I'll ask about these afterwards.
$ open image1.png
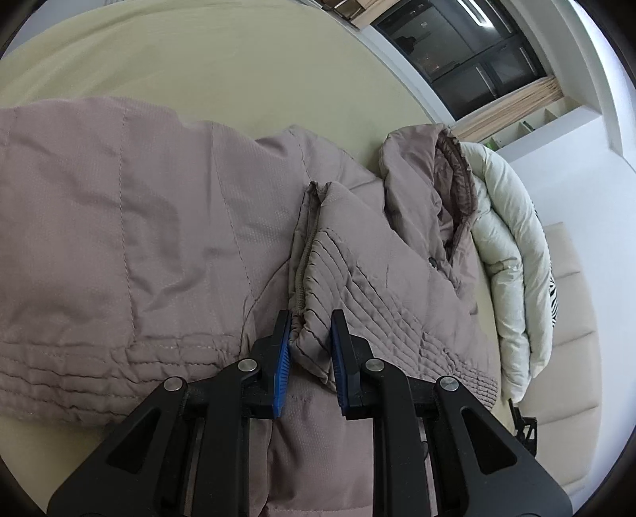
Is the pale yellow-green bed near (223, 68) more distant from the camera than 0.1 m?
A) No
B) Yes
B
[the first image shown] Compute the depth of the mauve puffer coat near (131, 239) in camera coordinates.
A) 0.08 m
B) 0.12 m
B
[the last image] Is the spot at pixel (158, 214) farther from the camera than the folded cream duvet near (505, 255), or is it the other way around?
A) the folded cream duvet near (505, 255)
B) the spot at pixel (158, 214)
A
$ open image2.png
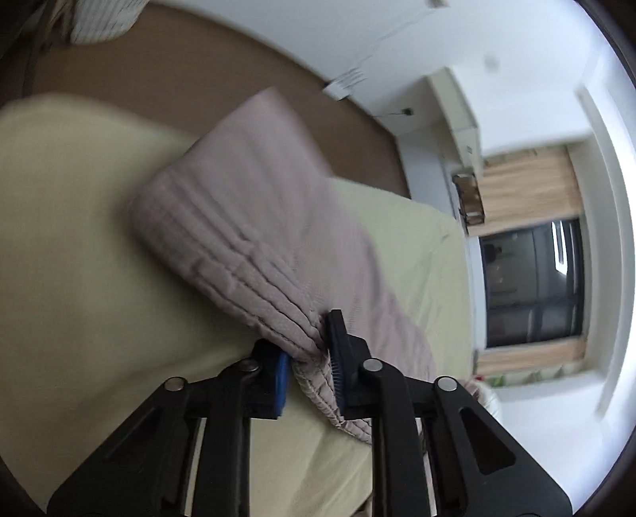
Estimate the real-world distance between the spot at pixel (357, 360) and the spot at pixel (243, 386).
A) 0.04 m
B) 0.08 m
A
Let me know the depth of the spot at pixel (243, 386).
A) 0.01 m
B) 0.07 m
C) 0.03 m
B
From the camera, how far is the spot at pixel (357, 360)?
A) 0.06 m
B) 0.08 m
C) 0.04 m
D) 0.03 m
B
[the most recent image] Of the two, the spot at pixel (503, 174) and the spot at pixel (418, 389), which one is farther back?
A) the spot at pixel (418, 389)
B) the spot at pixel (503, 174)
B
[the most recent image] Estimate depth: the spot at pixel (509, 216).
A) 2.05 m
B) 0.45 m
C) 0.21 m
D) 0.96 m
A
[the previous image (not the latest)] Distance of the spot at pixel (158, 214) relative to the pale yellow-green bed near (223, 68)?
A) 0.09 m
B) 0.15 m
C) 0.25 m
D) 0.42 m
C
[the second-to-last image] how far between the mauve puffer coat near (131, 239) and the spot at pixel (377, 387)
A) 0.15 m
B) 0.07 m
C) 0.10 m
A
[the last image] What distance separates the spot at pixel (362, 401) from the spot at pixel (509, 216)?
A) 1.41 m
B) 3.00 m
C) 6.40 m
B
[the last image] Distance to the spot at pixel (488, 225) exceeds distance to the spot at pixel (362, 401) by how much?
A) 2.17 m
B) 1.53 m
A
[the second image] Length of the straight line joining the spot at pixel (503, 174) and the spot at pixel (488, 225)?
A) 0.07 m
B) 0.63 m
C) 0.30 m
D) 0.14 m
B
